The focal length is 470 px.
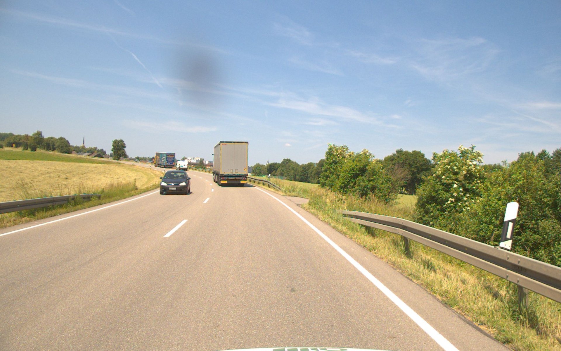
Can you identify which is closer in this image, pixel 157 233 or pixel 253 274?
pixel 253 274

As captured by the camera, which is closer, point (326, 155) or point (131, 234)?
point (131, 234)

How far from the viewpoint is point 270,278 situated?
6.92 meters

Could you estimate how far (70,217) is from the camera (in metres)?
15.4

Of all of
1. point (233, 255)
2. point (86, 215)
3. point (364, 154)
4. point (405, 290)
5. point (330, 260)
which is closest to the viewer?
point (405, 290)

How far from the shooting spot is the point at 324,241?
1059 cm

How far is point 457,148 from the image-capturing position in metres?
19.8

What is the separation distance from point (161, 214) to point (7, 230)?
5.38 metres

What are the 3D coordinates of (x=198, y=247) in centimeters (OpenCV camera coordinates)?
(-177, 146, 971)

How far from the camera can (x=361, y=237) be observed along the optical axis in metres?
10.7

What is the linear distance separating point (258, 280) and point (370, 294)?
1.64 m

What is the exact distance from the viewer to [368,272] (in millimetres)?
7709

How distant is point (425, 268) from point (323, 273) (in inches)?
61.8

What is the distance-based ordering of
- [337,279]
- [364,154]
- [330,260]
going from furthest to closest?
1. [364,154]
2. [330,260]
3. [337,279]

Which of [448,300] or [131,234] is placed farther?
[131,234]

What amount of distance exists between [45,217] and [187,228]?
5660 millimetres

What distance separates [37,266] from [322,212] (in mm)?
10778

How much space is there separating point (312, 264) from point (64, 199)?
43.9 ft

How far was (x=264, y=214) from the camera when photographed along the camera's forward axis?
17.1 meters

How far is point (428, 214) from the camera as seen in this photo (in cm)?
1974

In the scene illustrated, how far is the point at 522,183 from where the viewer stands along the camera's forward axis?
1351 cm

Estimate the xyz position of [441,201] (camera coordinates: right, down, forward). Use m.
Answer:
(6.31, 1.12, 19.00)

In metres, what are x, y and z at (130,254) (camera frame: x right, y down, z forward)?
(-2.86, 1.44, 8.72)
